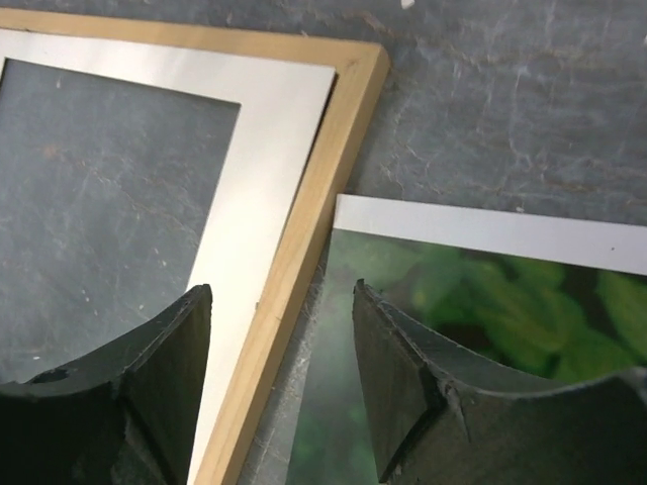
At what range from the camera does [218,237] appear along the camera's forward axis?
24.2cm

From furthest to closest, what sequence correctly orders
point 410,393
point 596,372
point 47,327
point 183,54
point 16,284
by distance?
point 16,284, point 47,327, point 183,54, point 596,372, point 410,393

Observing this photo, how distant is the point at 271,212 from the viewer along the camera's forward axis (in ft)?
0.75

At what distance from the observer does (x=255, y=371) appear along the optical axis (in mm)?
204

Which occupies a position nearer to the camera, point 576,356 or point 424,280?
point 576,356

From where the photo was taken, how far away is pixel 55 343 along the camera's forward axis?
30.1cm

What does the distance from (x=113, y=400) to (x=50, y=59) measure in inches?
15.24

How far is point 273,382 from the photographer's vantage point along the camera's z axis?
0.21 meters

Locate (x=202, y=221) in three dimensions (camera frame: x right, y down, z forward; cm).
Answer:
(-7.1, -1.2, 25.0)

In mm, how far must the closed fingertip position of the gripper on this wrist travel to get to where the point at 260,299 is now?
63

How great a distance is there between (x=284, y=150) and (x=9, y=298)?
27.7 centimetres

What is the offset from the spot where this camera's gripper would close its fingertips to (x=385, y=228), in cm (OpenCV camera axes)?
(4.2, -2.3, 4.9)

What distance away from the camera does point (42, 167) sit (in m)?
0.33

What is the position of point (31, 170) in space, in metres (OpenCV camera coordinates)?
(-0.243, -0.060, 0.342)

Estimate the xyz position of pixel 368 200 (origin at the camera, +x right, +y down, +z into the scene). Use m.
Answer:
(0.020, -0.019, 0.202)

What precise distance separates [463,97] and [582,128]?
47 mm

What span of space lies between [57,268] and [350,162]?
24.2 cm

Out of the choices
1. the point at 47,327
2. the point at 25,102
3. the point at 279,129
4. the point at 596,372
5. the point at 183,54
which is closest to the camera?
the point at 596,372

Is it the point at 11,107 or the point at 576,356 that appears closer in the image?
the point at 576,356

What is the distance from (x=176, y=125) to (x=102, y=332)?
0.475 feet

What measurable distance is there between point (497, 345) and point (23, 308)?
33.9 cm

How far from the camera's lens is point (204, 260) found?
0.24m

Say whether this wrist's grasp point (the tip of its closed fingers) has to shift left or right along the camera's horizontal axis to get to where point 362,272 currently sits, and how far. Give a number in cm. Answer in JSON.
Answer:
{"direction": "right", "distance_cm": 3.2}

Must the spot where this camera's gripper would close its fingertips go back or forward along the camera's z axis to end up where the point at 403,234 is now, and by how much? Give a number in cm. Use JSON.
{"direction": "forward", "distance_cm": 4.6}

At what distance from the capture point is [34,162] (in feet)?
1.12

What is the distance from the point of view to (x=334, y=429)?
19.7cm

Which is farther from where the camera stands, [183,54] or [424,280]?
[183,54]
